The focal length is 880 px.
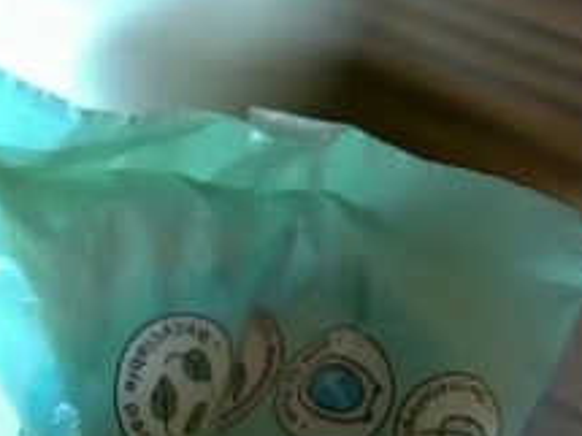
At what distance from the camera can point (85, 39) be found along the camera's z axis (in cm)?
12.5

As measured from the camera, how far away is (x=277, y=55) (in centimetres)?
13.6

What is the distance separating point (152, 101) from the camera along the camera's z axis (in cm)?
13.3

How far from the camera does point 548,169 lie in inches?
5.28

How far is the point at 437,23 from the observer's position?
13.2 centimetres

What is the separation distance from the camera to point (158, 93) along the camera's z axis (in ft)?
0.43
